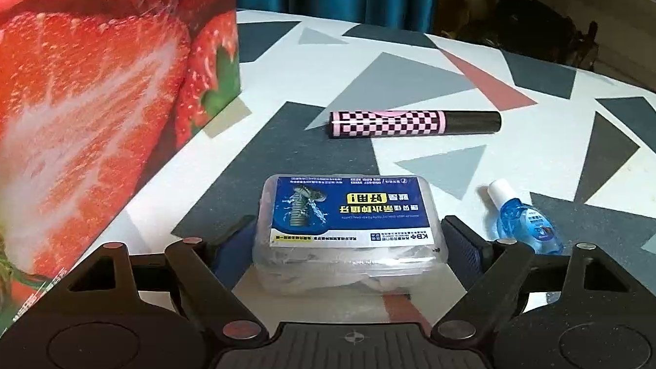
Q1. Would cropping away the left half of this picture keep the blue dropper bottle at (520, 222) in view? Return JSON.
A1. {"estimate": "yes"}

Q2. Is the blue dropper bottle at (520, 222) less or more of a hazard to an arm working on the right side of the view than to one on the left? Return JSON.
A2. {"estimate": "more"}

